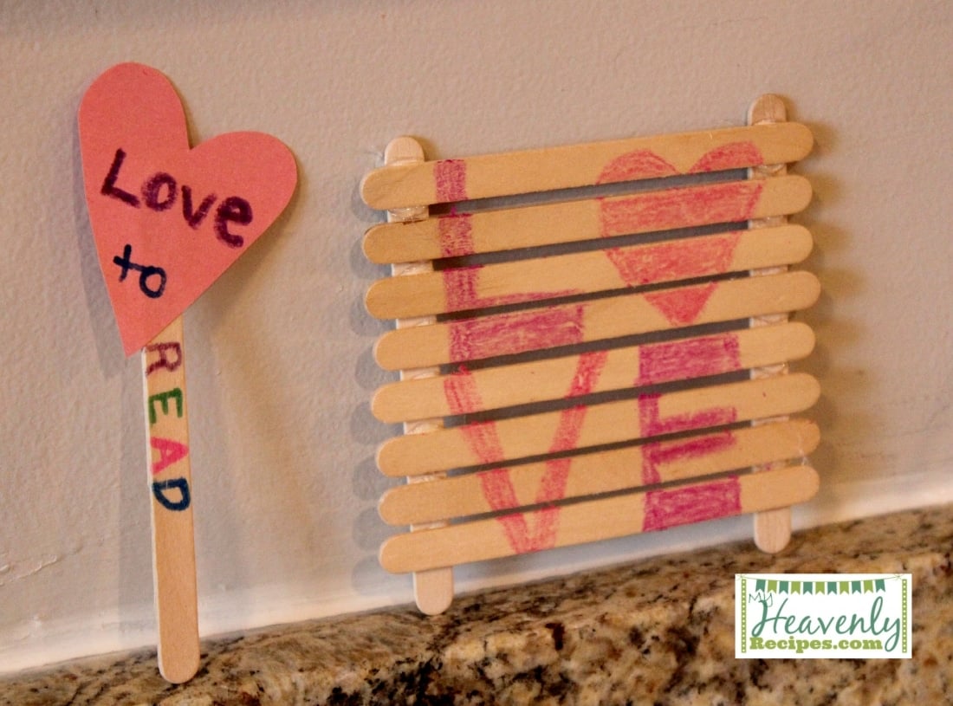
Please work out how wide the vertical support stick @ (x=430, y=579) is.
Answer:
0.8 centimeters
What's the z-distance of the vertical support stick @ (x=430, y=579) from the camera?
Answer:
36.6 centimeters
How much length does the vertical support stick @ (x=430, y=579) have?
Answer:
11.3 centimeters
